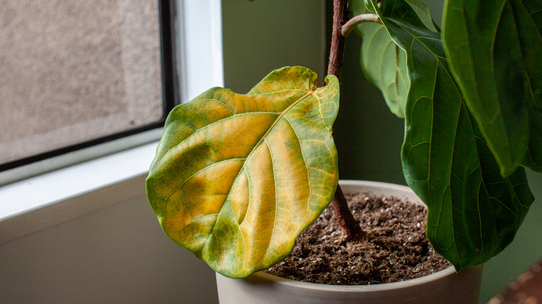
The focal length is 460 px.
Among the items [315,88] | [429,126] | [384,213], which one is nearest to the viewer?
[429,126]

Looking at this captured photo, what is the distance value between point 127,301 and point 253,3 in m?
0.69

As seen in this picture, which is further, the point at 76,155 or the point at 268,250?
the point at 76,155

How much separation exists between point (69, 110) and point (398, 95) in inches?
28.3

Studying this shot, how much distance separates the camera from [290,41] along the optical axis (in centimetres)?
115

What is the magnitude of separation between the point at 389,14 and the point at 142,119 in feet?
2.21

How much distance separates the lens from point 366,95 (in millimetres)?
1248

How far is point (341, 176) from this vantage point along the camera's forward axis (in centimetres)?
139

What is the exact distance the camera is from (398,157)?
1228 millimetres

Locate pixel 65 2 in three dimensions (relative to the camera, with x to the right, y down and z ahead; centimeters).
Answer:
(-43, -32, 98)

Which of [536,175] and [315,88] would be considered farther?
[536,175]

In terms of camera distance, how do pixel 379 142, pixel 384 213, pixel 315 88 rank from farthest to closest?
pixel 379 142 > pixel 384 213 > pixel 315 88

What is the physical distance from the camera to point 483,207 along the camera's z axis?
1.86 ft

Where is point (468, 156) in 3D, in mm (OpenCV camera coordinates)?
(231, 5, 538)

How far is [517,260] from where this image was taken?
1013 millimetres

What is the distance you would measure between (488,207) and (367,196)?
1.12ft

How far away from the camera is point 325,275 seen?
2.07 feet

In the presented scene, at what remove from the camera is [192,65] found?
106 centimetres

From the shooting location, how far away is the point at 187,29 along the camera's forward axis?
41.2 inches

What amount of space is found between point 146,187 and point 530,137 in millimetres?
418

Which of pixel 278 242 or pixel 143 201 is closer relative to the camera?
pixel 278 242

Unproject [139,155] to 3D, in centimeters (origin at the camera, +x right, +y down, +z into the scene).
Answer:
(-29, 1, 101)

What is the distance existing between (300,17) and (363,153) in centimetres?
42
